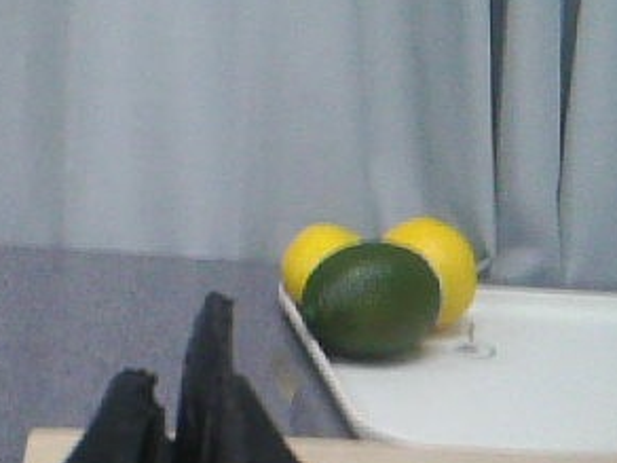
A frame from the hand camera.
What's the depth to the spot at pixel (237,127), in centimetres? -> 78.2 cm, roughly.
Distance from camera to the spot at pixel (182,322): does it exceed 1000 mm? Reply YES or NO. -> NO
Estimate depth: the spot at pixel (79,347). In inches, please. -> It's about 22.4 in away.
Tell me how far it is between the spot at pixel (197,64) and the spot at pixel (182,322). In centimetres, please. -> Straight line: 22.0 cm.
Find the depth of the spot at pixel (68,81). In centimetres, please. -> Roughly 74.8 cm.
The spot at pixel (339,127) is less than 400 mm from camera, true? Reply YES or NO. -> NO
